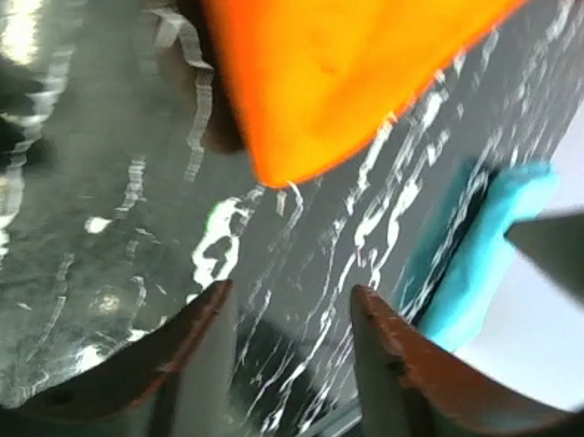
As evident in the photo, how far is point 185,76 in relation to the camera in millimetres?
164

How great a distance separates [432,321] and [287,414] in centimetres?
20.3

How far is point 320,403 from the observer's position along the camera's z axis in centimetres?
42.7

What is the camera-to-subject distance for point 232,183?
0.678ft

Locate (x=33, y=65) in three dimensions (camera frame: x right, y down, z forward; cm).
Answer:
(-5.7, -3.4, 12.7)

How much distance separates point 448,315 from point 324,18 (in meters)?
0.42

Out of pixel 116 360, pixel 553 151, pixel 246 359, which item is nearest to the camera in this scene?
pixel 116 360

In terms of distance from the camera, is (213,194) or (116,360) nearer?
(116,360)

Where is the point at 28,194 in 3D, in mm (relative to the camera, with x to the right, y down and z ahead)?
(-65, -6, 142)

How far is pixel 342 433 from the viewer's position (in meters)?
0.53

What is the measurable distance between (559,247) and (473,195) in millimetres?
155

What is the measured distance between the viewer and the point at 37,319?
165 mm

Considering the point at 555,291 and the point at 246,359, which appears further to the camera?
the point at 555,291

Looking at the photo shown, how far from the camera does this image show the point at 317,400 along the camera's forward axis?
0.42 m

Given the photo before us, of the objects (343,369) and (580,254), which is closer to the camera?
(580,254)

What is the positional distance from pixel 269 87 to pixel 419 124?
173 millimetres

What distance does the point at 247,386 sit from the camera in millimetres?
305

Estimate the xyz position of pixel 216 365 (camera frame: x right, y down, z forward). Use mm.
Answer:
(-16, 30, 118)

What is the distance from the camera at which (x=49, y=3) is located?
0.404 feet

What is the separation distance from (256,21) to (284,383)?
0.835ft

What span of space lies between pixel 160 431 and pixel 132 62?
0.338 ft

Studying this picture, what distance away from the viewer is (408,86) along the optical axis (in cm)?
20.3

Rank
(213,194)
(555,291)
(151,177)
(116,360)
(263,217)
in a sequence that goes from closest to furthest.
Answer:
(116,360)
(151,177)
(213,194)
(263,217)
(555,291)
